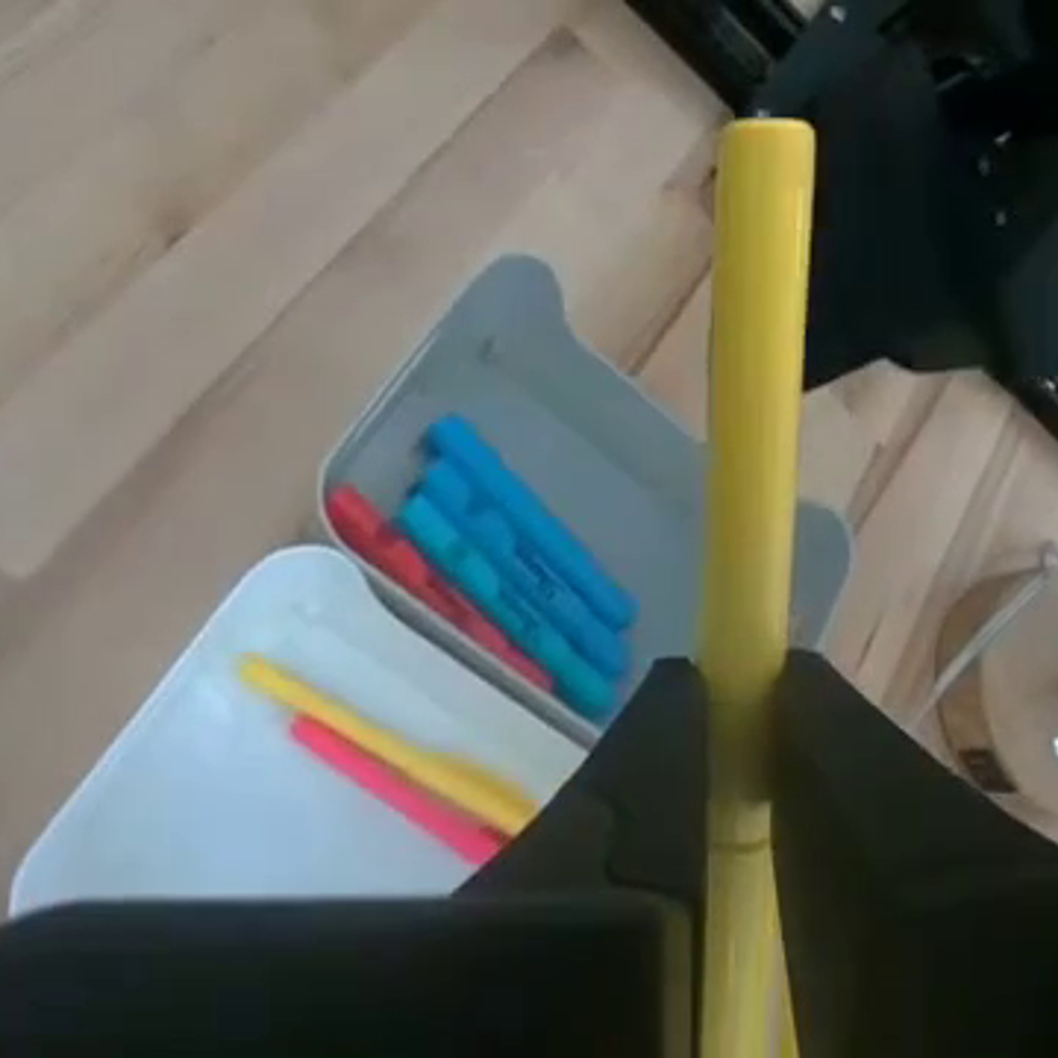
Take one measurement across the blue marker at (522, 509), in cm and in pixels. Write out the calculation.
Real size ≈ 11.9 cm
Edges: (435, 422), (633, 619)
Size in the image = sqrt((633 - 435)^2 + (619 - 422)^2) = 279 px
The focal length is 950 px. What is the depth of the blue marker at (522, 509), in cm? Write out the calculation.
Distance = focal length * real size / size in the image = 950 * 11.9 / 279 = 40.5 cm
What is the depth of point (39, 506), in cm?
33.6
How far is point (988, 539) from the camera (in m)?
0.566
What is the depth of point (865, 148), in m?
0.156
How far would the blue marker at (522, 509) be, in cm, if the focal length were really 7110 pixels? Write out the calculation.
Distance = focal length * real size / size in the image = 7110 * 11.9 / 279 = 303.3 cm
